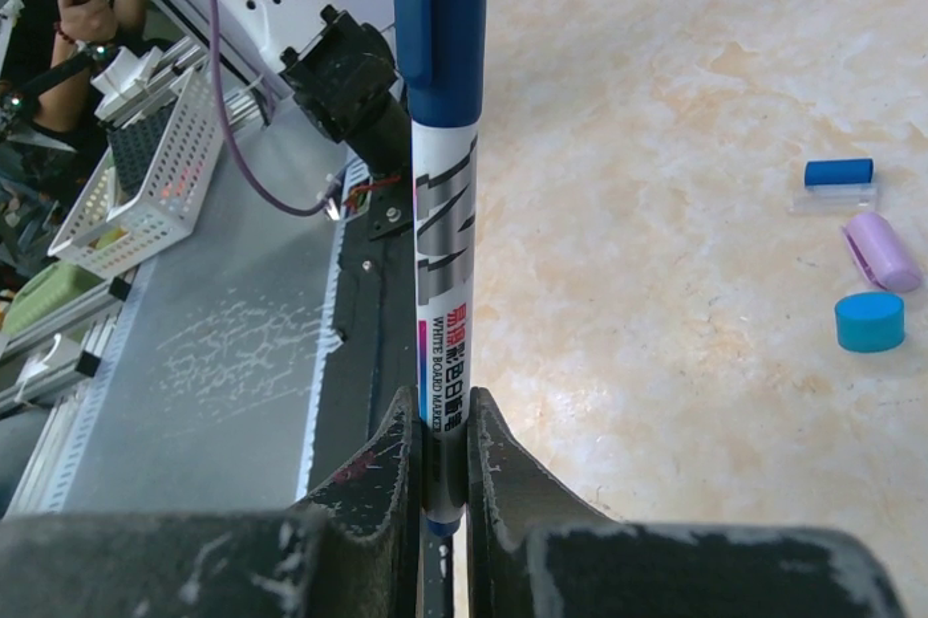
I'd like the real length of the lilac highlighter located at column 886, row 264, please.
A) 6.9 centimetres
B) 4.2 centimetres
C) 2.5 centimetres
B) 4.2 centimetres
I'd like the distance from the camera to the blue pen located at column 440, row 25.
A) 13.6 centimetres
B) 7.3 centimetres
B) 7.3 centimetres
